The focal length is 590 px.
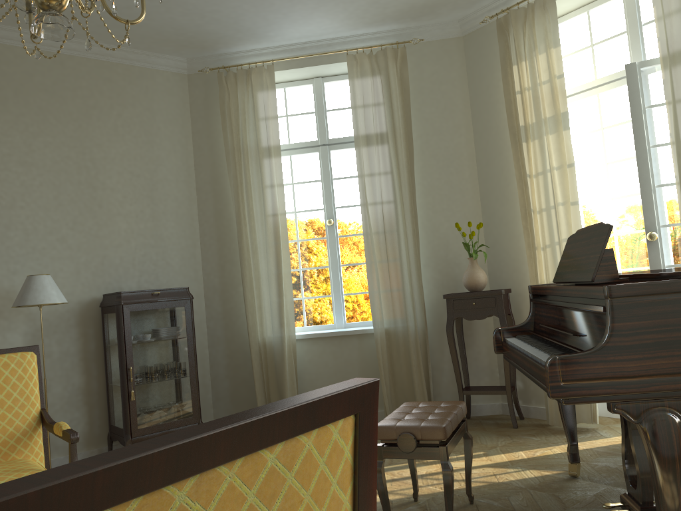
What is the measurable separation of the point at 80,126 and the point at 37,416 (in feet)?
9.78

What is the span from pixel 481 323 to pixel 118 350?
10.2 feet

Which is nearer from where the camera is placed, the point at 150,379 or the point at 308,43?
the point at 150,379

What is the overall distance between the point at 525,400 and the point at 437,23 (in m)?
3.48

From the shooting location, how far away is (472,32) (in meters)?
5.42

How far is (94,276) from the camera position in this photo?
508 cm

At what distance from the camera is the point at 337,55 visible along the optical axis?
18.5ft

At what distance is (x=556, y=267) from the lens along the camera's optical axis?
4647mm

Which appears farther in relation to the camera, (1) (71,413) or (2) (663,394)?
(1) (71,413)

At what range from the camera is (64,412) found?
483cm

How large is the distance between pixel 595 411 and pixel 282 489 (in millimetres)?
4250

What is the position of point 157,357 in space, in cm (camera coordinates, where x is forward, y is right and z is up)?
(479, -149, -83)

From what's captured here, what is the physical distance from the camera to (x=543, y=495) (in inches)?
129

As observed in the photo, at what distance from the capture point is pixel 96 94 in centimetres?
526

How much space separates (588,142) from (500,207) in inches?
35.0

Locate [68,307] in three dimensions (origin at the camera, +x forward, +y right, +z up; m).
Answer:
(4.93, -2.28, -0.44)

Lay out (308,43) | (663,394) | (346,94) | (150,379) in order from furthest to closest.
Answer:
(346,94) → (308,43) → (150,379) → (663,394)

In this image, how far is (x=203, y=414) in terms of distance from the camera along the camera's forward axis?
5555mm

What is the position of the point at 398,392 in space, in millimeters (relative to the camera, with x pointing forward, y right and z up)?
(5322, 519, -1233)

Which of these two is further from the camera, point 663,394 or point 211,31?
point 211,31

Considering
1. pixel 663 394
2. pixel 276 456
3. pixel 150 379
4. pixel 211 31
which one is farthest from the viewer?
pixel 211 31

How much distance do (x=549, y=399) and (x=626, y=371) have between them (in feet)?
8.79

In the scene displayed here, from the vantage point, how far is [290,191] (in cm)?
596
